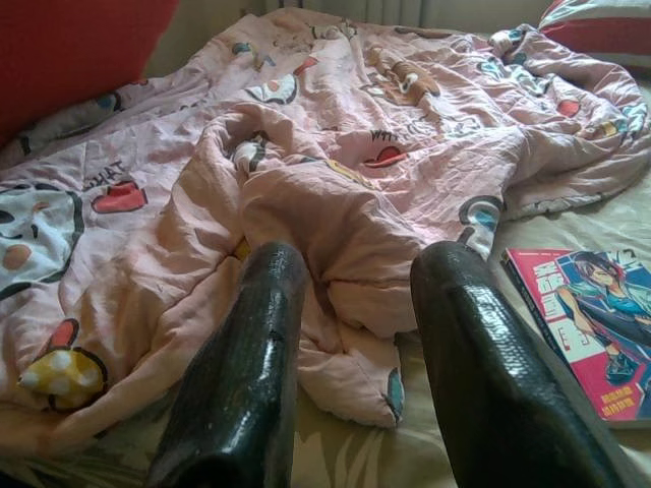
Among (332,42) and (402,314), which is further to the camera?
(332,42)

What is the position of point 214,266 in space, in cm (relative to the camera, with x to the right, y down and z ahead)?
(-10.6, 2.0, 38.5)

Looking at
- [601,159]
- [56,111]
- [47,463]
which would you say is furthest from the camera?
[56,111]

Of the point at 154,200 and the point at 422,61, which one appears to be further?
the point at 422,61

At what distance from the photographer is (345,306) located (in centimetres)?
36.7

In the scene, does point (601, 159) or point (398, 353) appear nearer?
point (398, 353)

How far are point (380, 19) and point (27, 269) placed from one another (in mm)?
1409

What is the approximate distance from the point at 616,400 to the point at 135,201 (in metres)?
0.559

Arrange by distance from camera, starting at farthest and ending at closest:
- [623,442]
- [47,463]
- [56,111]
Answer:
1. [56,111]
2. [47,463]
3. [623,442]

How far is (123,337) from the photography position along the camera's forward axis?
0.345 m

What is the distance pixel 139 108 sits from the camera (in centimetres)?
76.4

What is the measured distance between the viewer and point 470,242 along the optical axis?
43.1 cm

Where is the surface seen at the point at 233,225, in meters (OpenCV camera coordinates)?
(-0.092, -0.020, 0.403)

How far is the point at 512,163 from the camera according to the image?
50.6cm

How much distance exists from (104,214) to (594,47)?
114.9 centimetres

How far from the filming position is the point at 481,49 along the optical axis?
1.060m

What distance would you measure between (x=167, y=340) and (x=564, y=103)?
861 millimetres

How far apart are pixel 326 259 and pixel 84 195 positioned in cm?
35.3

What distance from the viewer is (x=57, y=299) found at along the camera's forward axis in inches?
15.88

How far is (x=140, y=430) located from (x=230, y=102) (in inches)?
21.61

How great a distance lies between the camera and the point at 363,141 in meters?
0.583

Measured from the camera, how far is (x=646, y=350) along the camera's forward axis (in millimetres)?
365

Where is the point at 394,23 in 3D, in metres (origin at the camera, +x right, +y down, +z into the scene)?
(0.242, -0.791, 1.442)
